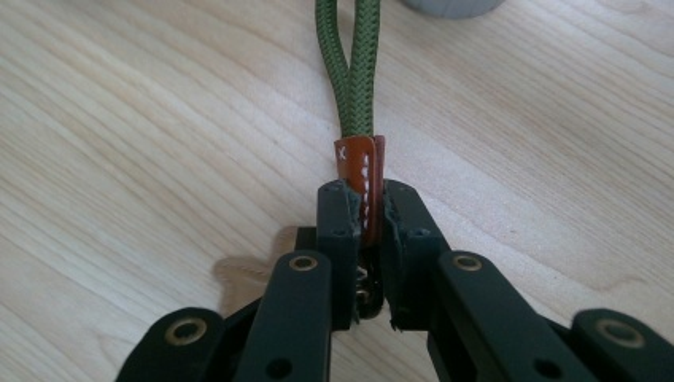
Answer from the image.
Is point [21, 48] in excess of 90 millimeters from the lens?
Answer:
Yes
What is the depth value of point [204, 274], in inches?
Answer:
~5.0 inches
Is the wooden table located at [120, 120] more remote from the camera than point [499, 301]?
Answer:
Yes
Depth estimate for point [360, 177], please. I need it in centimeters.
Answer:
~9.5 centimeters
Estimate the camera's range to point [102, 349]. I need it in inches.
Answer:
~4.8 inches
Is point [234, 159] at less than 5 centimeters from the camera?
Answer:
No
